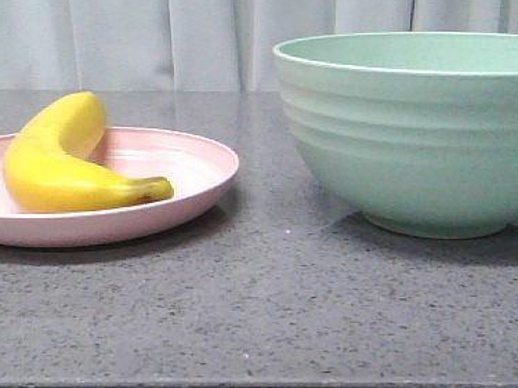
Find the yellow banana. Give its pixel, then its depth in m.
(47, 167), 0.358 m
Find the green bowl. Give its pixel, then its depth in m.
(420, 134), 0.308 m
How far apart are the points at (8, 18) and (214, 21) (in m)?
0.252
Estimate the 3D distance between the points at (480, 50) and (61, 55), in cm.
54.8
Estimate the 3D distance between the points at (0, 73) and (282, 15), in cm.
35.2
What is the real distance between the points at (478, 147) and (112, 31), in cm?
61.9
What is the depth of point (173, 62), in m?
0.825
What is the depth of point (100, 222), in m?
0.337
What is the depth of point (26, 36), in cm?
83.3
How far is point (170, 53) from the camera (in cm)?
82.2
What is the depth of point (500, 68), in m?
0.456
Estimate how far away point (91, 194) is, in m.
0.346
